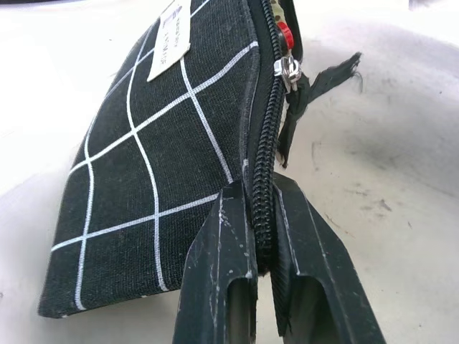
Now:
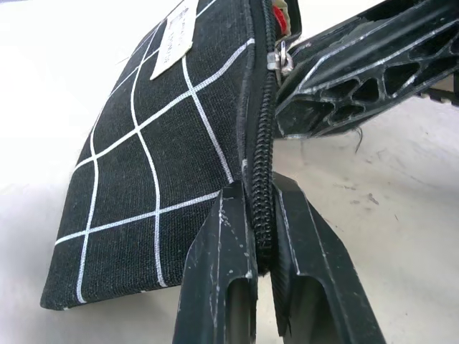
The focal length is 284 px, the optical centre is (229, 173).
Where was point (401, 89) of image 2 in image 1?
moved
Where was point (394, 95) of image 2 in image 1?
moved
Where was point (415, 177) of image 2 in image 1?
[430, 184]
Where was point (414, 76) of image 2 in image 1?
moved
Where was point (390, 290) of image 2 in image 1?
[402, 298]
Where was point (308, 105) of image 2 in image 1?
moved
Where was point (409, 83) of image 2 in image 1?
moved
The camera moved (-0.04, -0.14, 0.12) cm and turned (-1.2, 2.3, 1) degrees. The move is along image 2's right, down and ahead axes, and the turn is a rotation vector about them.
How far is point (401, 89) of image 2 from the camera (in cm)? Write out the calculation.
Match in image 1: it moved, so can't triangulate
Depth by eye ≈ 8.7 cm
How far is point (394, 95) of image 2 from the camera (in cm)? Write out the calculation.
Match in image 1: it moved, so can't triangulate
Depth by eye ≈ 8.8 cm
